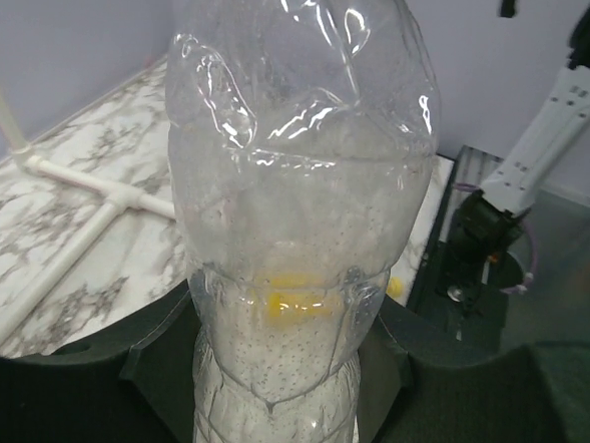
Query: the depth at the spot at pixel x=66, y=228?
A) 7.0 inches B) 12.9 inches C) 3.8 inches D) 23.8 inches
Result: D) 23.8 inches
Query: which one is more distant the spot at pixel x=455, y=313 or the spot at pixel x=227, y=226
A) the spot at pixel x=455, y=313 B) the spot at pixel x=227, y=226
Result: A) the spot at pixel x=455, y=313
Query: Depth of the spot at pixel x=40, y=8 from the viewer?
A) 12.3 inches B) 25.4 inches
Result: B) 25.4 inches
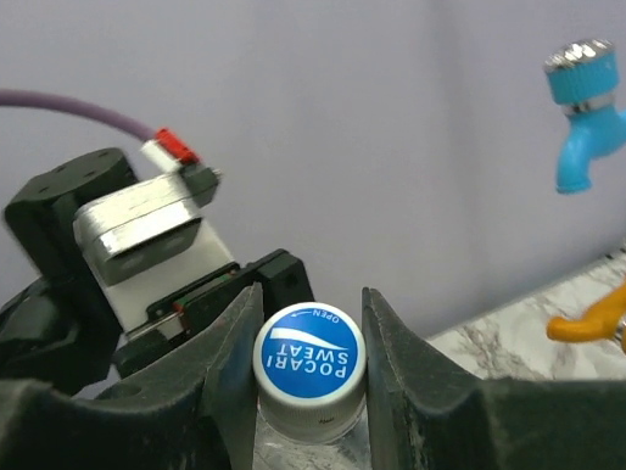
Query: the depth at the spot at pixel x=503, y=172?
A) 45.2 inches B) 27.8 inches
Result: B) 27.8 inches
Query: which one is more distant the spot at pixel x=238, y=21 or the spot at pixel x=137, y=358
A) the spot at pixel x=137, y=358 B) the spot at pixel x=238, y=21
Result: B) the spot at pixel x=238, y=21
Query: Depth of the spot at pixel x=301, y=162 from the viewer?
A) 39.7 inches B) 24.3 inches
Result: B) 24.3 inches
